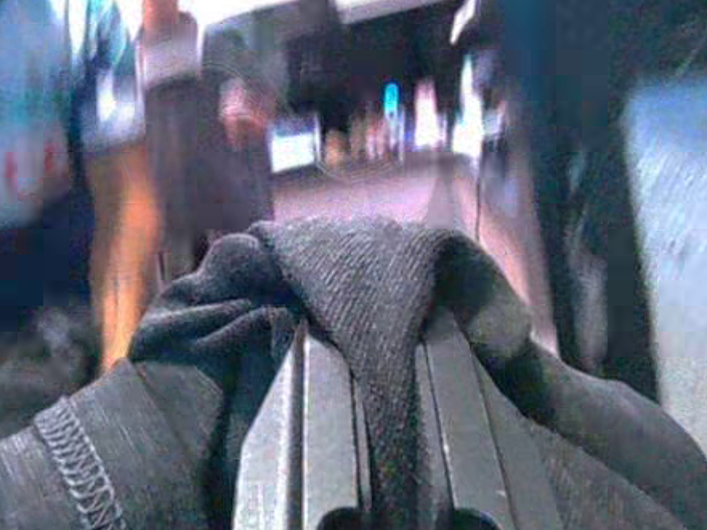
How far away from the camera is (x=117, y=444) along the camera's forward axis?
0.09 metres

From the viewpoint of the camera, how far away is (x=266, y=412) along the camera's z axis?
0.08 meters

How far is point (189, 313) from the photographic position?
0.10 metres

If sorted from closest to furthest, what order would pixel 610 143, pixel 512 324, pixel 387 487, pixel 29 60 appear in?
pixel 387 487 < pixel 512 324 < pixel 610 143 < pixel 29 60

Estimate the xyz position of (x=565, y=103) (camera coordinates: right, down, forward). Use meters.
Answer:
(0.089, -0.069, 0.276)

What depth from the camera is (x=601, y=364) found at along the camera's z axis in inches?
11.74

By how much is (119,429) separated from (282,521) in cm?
3.7

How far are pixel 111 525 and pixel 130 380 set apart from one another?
0.084ft

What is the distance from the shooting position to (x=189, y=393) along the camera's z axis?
10.0 cm

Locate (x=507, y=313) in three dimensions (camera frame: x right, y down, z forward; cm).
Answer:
(2.4, 0.7, 10.7)

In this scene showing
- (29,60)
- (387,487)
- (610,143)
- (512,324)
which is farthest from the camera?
(29,60)

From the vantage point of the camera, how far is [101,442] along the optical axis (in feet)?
0.29

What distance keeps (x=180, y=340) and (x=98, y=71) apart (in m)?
0.68

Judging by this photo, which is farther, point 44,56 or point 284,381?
point 44,56

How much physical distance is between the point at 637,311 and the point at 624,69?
100mm

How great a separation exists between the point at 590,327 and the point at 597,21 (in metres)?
0.13

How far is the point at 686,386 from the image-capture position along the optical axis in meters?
0.29

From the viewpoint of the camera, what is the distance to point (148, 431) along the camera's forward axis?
0.09 m

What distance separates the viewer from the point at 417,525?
7.4 cm

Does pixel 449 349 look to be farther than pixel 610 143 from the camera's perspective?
No

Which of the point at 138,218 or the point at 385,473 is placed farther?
the point at 138,218

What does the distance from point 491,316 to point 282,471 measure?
0.05m

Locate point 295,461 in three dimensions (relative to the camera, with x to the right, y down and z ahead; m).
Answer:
(-0.006, 0.021, 0.072)
